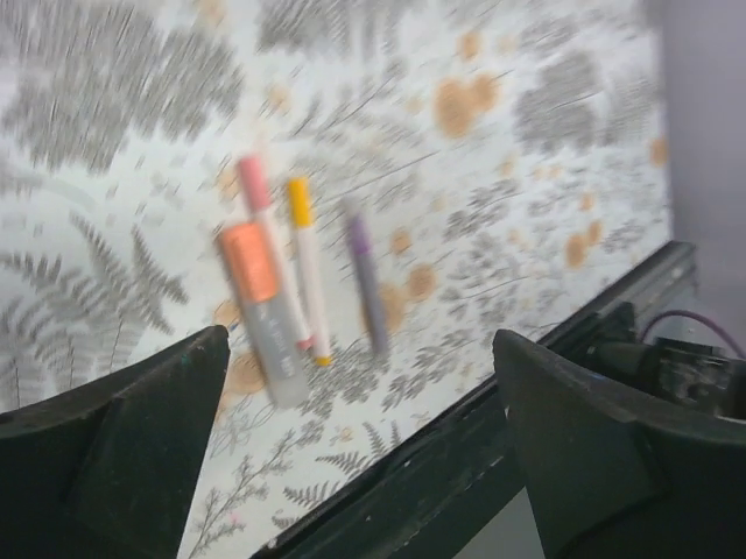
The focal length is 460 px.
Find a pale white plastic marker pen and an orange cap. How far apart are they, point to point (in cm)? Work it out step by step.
Pale white plastic marker pen: pixel (298, 185), depth ≈ 28.5 cm
Orange cap: pixel (245, 243), depth ≈ 26.3 cm
Gap across the image ≈ 4.7 cm
Depth gap = 28.5 - 26.3 = 2.2 cm
Straight-line distance = √(gap across the image² + depth gap²) = √(4.7² + 2.2²) = 5.2 cm
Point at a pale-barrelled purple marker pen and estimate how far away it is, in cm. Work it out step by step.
Pixel: (358, 241)
Opposite edges: (349, 197), (383, 356)
Size in pixels = √((383 - 349)² + (356 - 197)²) = 163 px
Physical size ≈ 11.9 cm
Depth = focal length · physical size / size in pixels = 460 · 11.9 / 163 = 33.6 cm
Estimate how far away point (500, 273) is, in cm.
41.6
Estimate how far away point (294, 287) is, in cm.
29.7
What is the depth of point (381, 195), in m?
0.33
